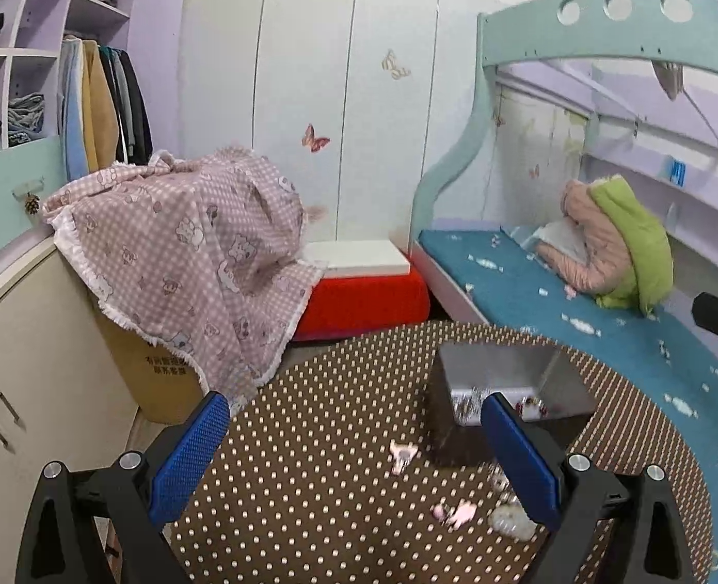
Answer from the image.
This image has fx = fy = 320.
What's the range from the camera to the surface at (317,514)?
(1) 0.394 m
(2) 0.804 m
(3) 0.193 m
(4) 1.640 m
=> 3
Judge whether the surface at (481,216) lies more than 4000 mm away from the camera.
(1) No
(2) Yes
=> 1
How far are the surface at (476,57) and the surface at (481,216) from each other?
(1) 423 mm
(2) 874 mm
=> 2
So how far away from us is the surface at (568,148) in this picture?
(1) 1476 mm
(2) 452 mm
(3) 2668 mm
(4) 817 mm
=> 1
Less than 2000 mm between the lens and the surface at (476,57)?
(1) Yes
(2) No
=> 1
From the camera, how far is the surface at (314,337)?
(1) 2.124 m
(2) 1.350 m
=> 2
